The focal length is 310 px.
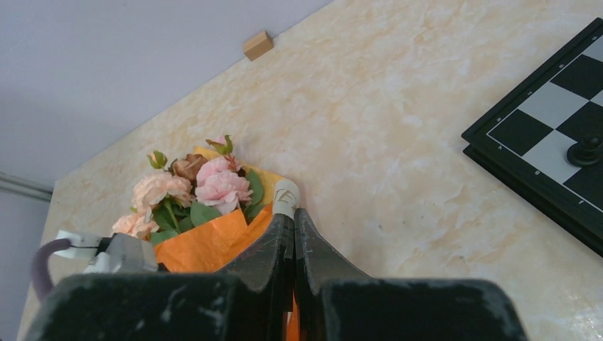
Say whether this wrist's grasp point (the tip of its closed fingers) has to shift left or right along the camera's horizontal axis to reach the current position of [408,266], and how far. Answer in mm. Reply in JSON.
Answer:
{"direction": "right", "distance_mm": 111}

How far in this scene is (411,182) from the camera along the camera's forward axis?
340 millimetres

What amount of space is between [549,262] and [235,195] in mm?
319

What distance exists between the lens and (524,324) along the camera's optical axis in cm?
24.9

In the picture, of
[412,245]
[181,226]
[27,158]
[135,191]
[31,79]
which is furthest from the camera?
[27,158]

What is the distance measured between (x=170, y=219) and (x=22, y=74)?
1.291 ft

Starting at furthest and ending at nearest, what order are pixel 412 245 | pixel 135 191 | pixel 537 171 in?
pixel 135 191, pixel 412 245, pixel 537 171

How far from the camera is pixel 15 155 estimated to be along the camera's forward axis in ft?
2.20

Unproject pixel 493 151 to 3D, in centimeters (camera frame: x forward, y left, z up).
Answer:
(27.7, -17.4, 1.9)

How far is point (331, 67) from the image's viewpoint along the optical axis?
46.5 centimetres

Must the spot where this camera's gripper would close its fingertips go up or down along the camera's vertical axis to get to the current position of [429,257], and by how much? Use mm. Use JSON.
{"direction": "down", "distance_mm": 63}

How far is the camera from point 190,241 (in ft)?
1.23

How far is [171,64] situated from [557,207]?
1.953 ft

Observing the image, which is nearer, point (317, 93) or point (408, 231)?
point (408, 231)

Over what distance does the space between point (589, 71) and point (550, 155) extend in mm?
85

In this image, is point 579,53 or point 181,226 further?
point 181,226

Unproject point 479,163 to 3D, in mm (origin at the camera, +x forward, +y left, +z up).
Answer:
(311, -181, 10)

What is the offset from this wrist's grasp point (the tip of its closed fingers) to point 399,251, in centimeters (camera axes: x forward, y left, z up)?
(16.9, -10.5, -6.1)

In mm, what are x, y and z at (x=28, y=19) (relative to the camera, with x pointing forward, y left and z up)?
(456, 409, 230)

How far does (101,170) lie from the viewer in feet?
2.22

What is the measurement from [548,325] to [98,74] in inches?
28.08

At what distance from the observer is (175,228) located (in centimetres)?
41.4

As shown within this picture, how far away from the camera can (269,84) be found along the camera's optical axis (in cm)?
51.8

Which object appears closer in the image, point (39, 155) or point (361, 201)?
point (361, 201)

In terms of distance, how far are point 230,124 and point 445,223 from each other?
1.208 feet

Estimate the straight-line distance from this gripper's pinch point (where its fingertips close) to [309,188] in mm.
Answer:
251

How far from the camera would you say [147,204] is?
0.40 m
